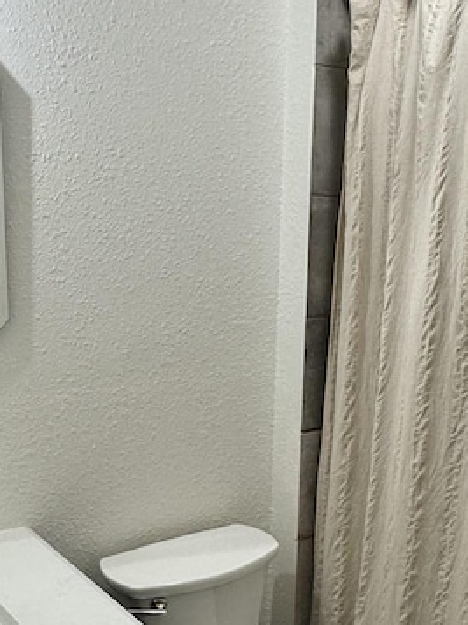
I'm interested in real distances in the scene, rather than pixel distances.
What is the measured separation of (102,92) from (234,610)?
1151mm

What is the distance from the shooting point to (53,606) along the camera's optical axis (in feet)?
4.75

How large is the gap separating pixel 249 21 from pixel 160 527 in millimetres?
1194

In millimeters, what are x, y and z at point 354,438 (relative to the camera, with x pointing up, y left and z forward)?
(-304, -291, 2016)

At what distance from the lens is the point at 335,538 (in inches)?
80.6

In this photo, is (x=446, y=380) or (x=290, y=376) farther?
(x=290, y=376)

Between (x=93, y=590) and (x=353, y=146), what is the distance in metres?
1.14

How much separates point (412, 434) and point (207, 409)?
20.2 inches

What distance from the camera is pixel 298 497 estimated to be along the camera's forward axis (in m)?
2.12

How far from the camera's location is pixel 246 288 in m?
2.09

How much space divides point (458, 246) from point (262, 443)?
73cm

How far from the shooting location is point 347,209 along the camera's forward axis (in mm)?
2013

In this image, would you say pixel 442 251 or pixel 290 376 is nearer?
pixel 442 251

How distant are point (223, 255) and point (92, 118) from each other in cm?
43

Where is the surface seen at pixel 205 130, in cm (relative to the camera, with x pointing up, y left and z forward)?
(40, 6, 200)

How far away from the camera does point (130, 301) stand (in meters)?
1.92

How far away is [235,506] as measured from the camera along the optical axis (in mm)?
2140

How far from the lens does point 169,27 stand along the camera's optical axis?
1920mm

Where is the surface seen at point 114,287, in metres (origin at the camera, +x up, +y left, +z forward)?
(0.05, 0.26, 1.90)

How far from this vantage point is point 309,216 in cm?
205
